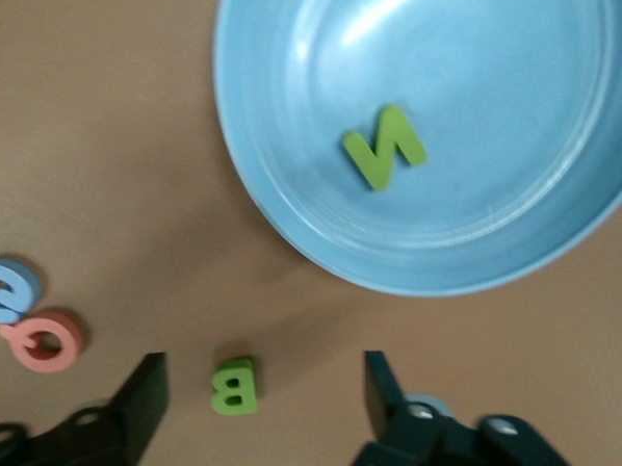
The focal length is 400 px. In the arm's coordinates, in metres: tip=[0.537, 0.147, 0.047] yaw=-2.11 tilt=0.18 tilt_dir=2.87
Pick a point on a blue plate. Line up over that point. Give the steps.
Blue plate: pixel (498, 59)
Where the gripper would land: (265, 301)
Gap right in the picture: about 0.111 m
Gap up in the picture: about 0.120 m
Picture right, in the arm's axes = (cos(yaw), sin(yaw)) = (cos(-2.11), sin(-2.11)) = (-0.513, -0.858)
Picture up, in the arm's axes = (-sin(yaw), cos(yaw)) = (0.858, -0.513)
Move = gap right * picture right + gap up * picture up = 0.111 * (-0.513, -0.858) + 0.120 * (0.858, -0.513) = (0.046, -0.157) m
New position = tip + move = (0.537, 0.147) + (0.046, -0.157) = (0.583, -0.010) m
Length of the move = sqrt(0.046^2 + (-0.157)^2) = 0.164 m
Already lined up (within 0.02 m)? 0.164 >= 0.02, so no
